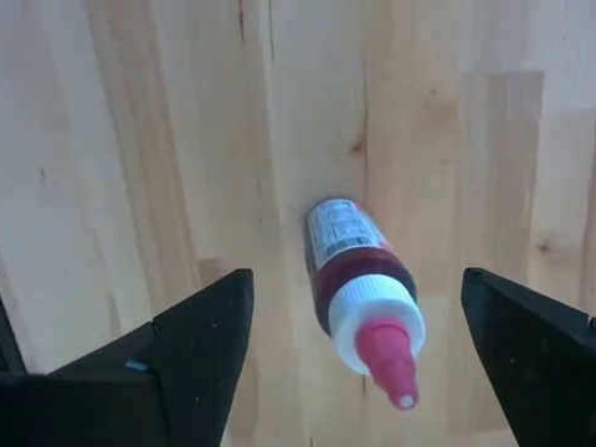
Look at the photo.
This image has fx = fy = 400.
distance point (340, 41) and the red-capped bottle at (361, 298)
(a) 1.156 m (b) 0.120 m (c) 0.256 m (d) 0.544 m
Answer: b
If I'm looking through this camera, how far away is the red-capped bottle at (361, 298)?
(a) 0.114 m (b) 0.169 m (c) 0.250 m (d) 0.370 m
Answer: a
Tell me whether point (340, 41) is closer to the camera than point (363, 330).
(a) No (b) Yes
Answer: a
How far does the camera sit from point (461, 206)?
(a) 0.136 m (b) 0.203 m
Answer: b
